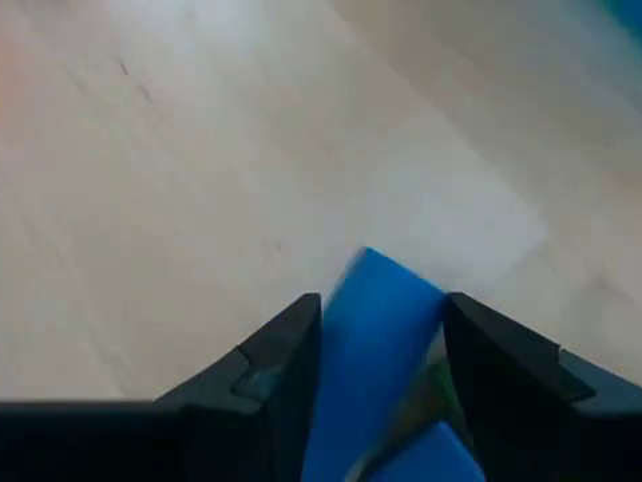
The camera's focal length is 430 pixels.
Report the depth value at the spot at pixel <193, 39>. approx. 0.164m
Compare the depth of the spot at pixel <396, 44> and the spot at pixel <553, 221>; which is closer to the camera? the spot at pixel <553, 221>
Please tell me the depth of the spot at pixel <139, 327> as seen from the camera. approx. 0.149m
Can you tell how far the spot at pixel <323, 196> is from the camera? approx. 0.142m
Compared with the spot at pixel <472, 276>, is the spot at pixel <74, 374> closer to the camera? Yes or no? no
What distance separates the spot at pixel <74, 374> from the spot at pixel <396, 44>? approx. 0.156m
